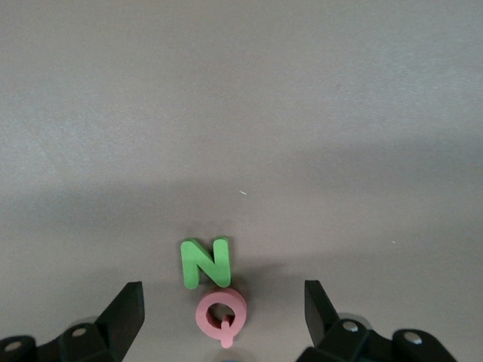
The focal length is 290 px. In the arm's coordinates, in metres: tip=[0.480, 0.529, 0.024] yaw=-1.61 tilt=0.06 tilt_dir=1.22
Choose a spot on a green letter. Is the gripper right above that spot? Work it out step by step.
Green letter: pixel (195, 258)
Where the gripper would land: (228, 272)
Gap right in the picture ≈ -0.021 m
Gap up in the picture ≈ 0.009 m
Picture right, in the arm's axes = (cos(yaw), sin(yaw)) = (cos(-1.61), sin(-1.61)) = (-0.039, -0.999)
Picture up, in the arm's axes = (-sin(yaw), cos(yaw)) = (0.999, -0.039)
Move = gap right * picture right + gap up * picture up = -0.021 * (-0.039, -0.999) + 0.009 * (0.999, -0.039) = (0.010, 0.021) m
Goal = tip + move = (0.480, 0.529) + (0.010, 0.021) = (0.490, 0.550) m
Distance to move = sqrt(0.010^2 + 0.021^2) = 0.023 m
Lined up (within 0.02 m)? 0.023 >= 0.02, so no
